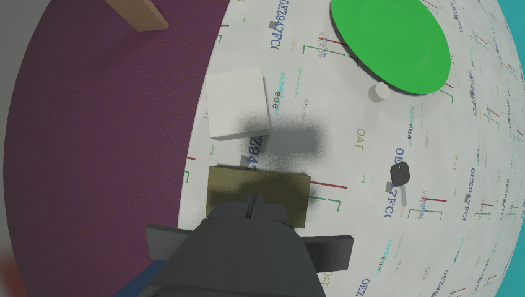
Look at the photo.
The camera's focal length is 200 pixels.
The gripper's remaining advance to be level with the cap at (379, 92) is 2.3 cm.
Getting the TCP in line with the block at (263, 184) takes 0.7 cm to the right and 1.6 cm up.
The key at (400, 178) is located 16.3 cm from the end effector's fingertips.
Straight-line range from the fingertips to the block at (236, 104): 8.5 cm.
